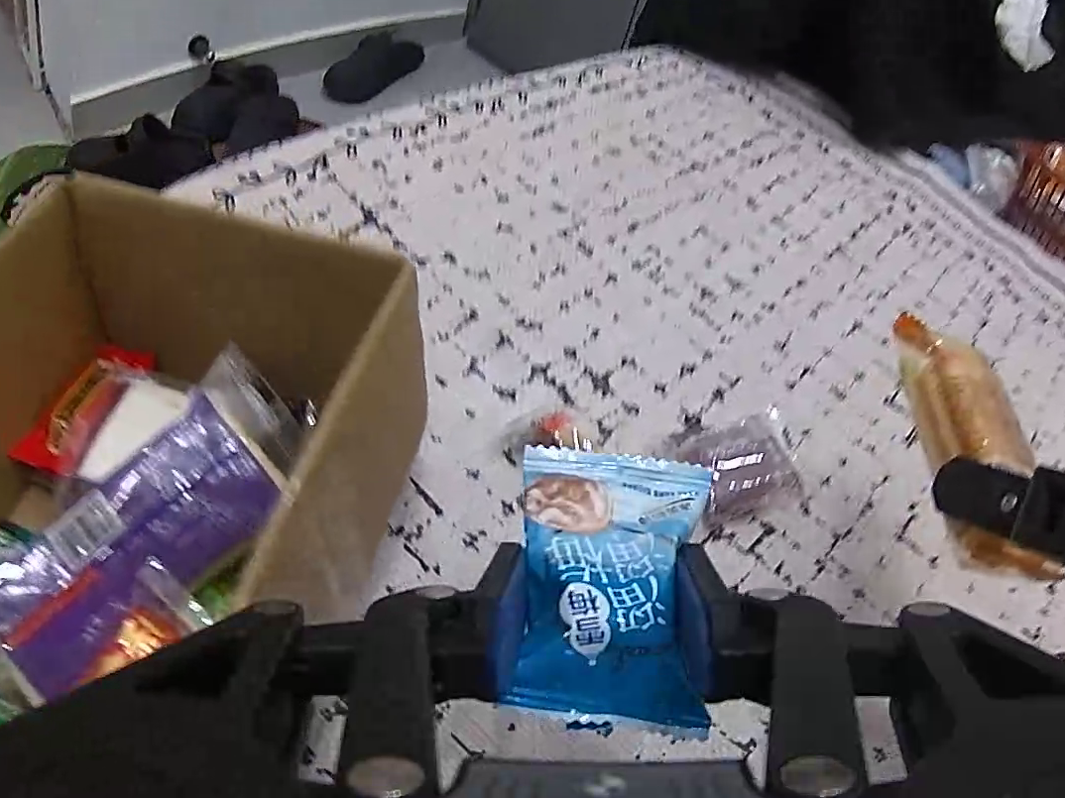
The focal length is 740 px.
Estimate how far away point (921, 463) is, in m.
0.349
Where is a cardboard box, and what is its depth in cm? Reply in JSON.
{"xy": [145, 359], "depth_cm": 25.7}
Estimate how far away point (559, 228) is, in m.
0.403
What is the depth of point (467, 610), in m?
0.106
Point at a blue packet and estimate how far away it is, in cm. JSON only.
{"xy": [601, 587], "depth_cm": 14.1}
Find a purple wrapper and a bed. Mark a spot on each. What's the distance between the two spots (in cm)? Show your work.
Purple wrapper: at (735, 468), depth: about 29.6 cm
Bed: at (660, 240), depth: about 41.7 cm
Gap across the image: about 11.9 cm
Depth gap = 41.7 - 29.6 = 12.1 cm
Distance = sqrt(gap across the image^2 + depth gap^2) = sqrt(11.9^2 + 12.1^2) = 17.0 cm
